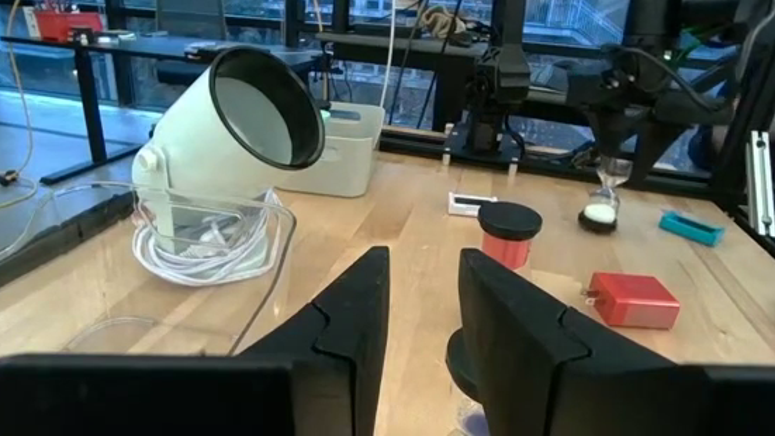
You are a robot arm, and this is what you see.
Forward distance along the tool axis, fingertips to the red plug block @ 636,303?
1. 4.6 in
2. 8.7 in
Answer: 2
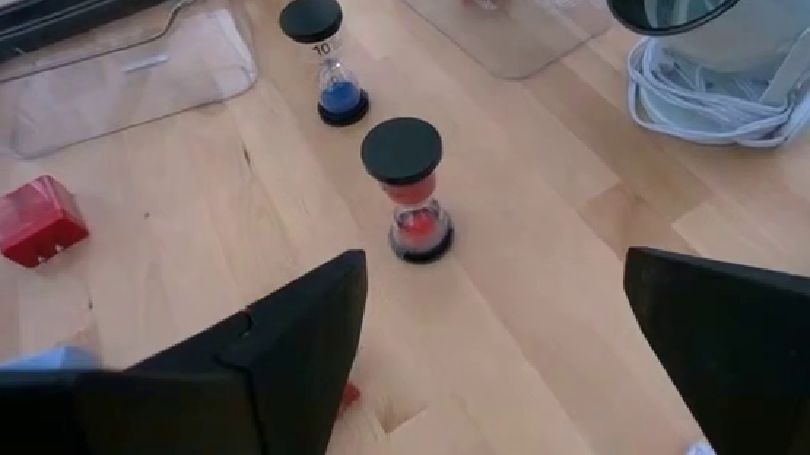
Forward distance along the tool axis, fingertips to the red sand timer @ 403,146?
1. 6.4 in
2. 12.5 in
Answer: 1
